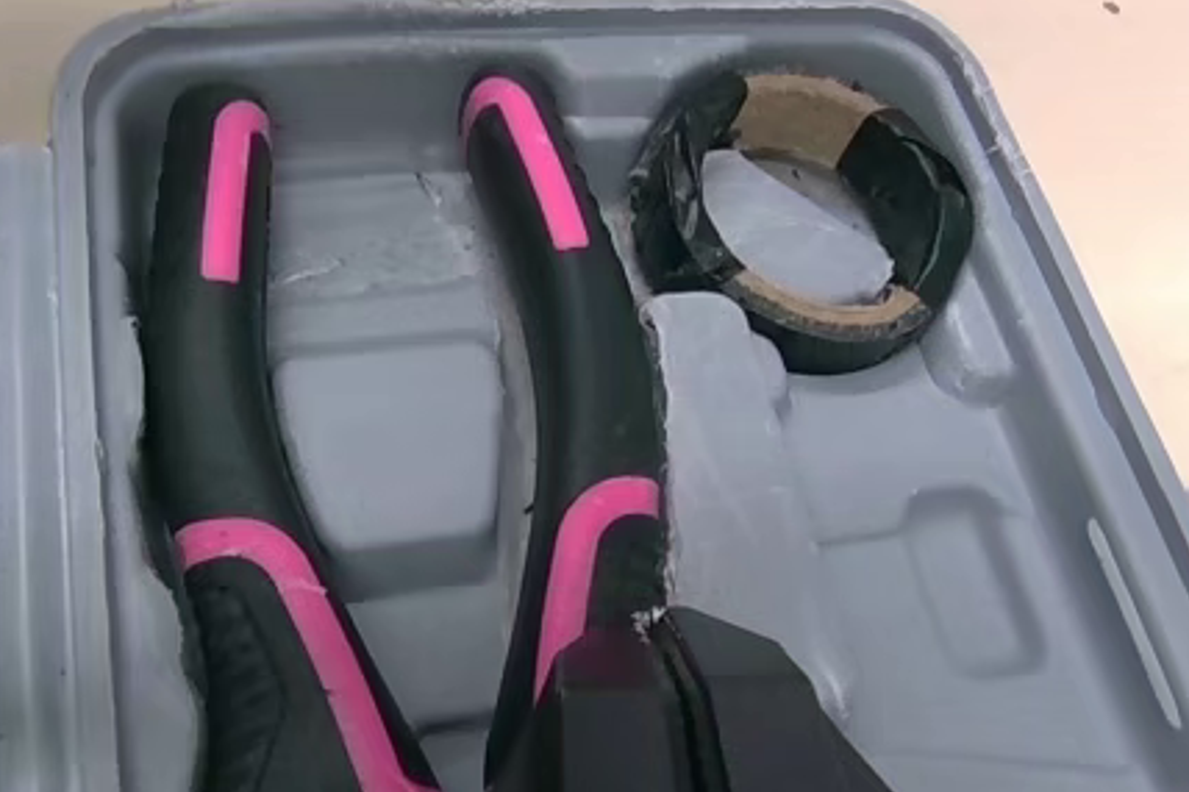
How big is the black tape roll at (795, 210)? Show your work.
Physical size ≈ 4.4 cm
Endpoints: (655, 129), (945, 298)
Size in the image = sqrt((945 - 655)^2 + (298 - 129)^2) = 336 px
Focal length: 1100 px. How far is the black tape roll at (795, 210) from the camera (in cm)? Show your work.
Distance = focal length * physical size / size in the image = 1100 * 4.4 / 336 = 14.4 cm
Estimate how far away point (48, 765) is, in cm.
10.0
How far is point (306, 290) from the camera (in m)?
0.136
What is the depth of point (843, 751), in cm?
7.6
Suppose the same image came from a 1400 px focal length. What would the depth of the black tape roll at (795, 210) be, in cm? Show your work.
Distance = focal length * physical size / size in the image = 1400 * 4.4 / 336 = 18.3 cm
